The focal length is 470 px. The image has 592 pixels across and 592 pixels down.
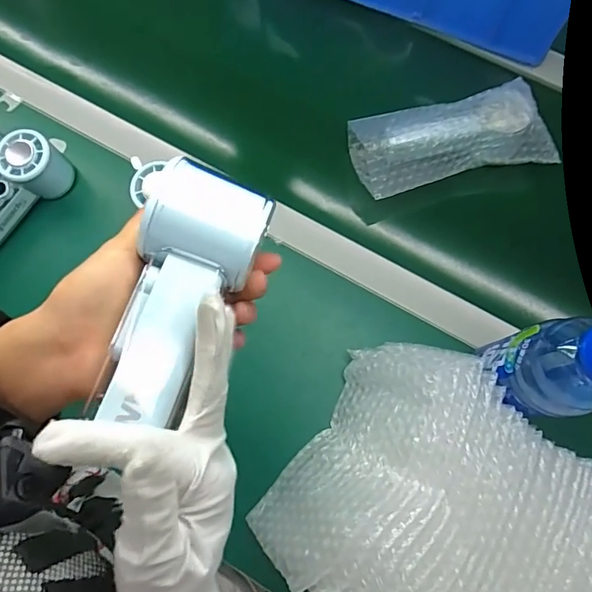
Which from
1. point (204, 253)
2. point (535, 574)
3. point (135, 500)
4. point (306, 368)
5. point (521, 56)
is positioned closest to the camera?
point (135, 500)

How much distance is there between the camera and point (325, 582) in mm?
345

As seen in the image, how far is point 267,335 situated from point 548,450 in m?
0.28

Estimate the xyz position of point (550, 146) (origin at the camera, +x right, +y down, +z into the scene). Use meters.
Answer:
(0.273, -0.160, 0.501)

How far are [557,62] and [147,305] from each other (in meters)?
0.59

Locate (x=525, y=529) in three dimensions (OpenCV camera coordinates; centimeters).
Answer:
(16.4, 16.7, 33.4)

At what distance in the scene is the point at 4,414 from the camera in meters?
0.22

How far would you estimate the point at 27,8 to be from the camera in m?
1.38

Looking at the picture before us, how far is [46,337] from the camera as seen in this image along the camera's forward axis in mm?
221

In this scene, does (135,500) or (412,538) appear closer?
(135,500)

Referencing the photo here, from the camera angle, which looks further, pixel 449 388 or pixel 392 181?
pixel 392 181

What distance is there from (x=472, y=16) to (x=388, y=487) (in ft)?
1.74

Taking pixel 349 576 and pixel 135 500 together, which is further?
pixel 349 576

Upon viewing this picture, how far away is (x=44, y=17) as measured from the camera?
4.622ft

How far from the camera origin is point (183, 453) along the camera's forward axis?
0.21 metres

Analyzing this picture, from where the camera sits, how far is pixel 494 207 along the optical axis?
72.7 cm

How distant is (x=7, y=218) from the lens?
508 mm

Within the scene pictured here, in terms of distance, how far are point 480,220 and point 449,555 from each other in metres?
0.56

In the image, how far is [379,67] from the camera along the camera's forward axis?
86.5cm

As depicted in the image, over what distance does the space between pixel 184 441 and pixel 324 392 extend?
0.907 feet

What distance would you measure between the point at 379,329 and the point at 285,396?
120 mm

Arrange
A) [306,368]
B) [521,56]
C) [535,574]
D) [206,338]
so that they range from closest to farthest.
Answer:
[206,338] < [535,574] < [306,368] < [521,56]

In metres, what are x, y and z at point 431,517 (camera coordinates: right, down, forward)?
(0.101, 0.165, 0.348)
